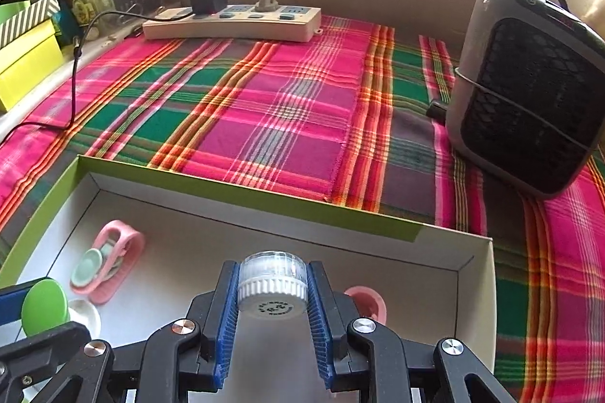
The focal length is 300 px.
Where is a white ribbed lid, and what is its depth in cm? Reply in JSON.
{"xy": [272, 277], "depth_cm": 10.3}
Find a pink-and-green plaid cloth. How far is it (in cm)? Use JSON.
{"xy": [326, 119], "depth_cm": 21.7}
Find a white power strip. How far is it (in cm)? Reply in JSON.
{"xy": [296, 24], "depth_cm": 29.5}
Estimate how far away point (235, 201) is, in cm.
14.4
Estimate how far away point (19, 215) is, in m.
0.18
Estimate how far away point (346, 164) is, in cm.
18.7
